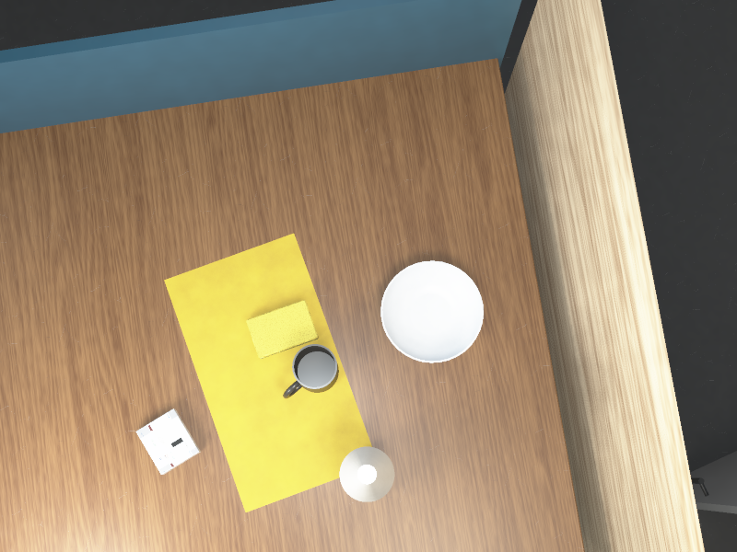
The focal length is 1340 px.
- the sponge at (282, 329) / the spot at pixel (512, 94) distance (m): 0.7
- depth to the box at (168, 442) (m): 2.3
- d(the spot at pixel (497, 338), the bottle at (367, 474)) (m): 0.5
